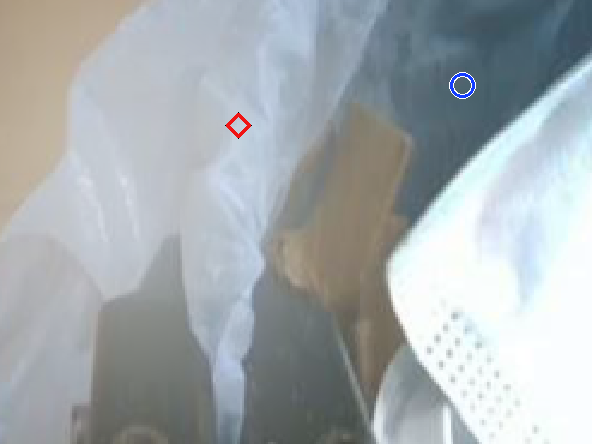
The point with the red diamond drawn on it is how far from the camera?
12.1 cm.
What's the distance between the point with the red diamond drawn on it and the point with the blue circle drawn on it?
Estimated: 8.2 cm.
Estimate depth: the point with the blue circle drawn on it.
Depth: 18.6 cm.
